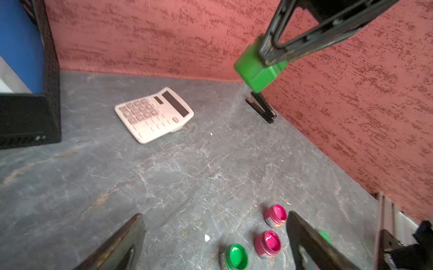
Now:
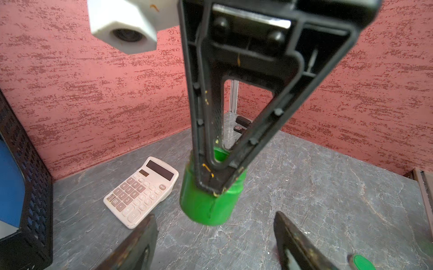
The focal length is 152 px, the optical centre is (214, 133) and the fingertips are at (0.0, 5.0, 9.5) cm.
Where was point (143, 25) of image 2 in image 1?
out of view
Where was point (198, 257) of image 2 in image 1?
[198, 187]
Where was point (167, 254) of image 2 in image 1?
[172, 175]
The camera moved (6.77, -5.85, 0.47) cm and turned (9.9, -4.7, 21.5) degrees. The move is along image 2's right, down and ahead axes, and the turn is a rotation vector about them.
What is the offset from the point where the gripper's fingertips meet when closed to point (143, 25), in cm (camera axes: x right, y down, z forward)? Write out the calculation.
In image 1: out of view, so can't triangulate
Depth by eye ≈ 9.5 cm
Right of the camera ≈ -4.4 cm
Down from the camera ≈ -6.3 cm
From the fingertips = (right, down, depth) - fingertips = (-4.4, -6.3, 9.5) - (0.0, 5.0, 9.5) = (-4.4, -11.3, 0.0) cm
Between the fingers? no
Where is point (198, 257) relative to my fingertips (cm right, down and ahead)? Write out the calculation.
In image 1: (198, 187)
Lens distortion: small
Without the rotation = (198, 187) rotated by (-9.9, 4.7, -21.5) degrees = (237, 218)
Shift in x = 237 - 198 = 39 px
Pixels from centre = 237 - 214 = 23 px
Depth = (focal length × move right - pixels from centre × move ahead) / shift = (152 × 6.77 - 23 × 0.47) / 39 = (1029.04 - 10.81) / 39 = 1018.23 / 39 = 26.1 cm
Right of the camera ≈ -2.9 cm
Down from the camera ≈ 19.9 cm
From the fingertips = (right, down, depth) - fingertips = (-2.9, 19.9, 26.1) - (0.0, 5.0, 9.5) = (-2.9, 14.9, 16.6) cm
Between the fingers? no
